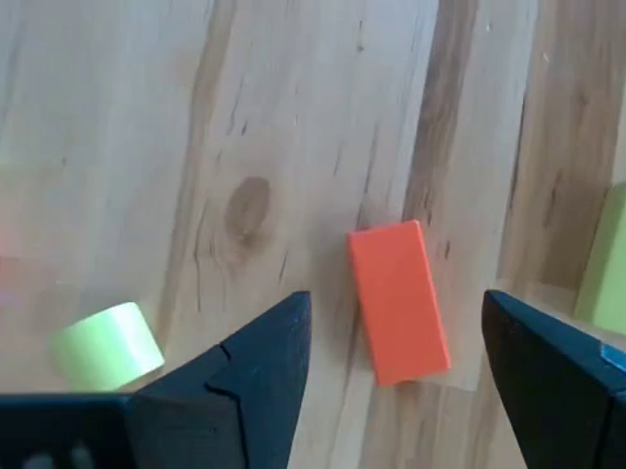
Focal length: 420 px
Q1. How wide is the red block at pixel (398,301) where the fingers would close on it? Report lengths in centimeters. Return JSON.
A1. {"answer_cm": 2.9}

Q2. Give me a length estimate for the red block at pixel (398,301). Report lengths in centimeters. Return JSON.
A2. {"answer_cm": 6.0}

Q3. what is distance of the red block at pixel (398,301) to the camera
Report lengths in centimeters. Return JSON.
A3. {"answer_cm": 16.7}

